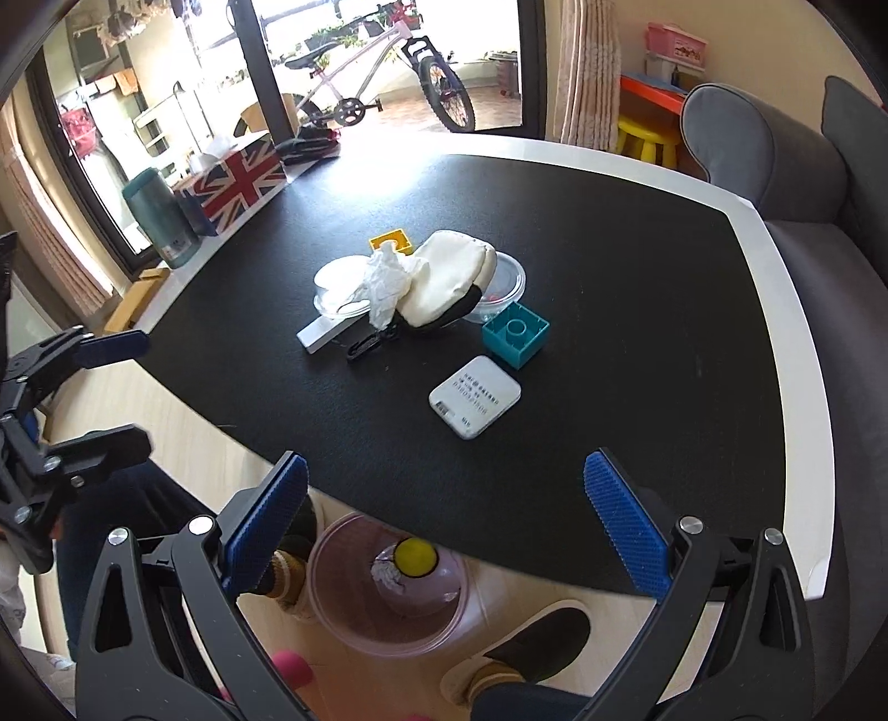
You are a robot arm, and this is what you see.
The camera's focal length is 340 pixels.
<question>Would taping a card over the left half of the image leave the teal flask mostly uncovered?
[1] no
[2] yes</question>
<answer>[1] no</answer>
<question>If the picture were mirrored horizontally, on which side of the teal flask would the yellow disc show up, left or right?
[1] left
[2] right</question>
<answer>[1] left</answer>
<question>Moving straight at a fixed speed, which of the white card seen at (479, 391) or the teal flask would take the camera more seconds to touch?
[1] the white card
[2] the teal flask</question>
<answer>[2] the teal flask</answer>
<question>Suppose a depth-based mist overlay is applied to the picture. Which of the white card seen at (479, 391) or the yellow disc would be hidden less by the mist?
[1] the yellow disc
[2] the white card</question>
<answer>[2] the white card</answer>
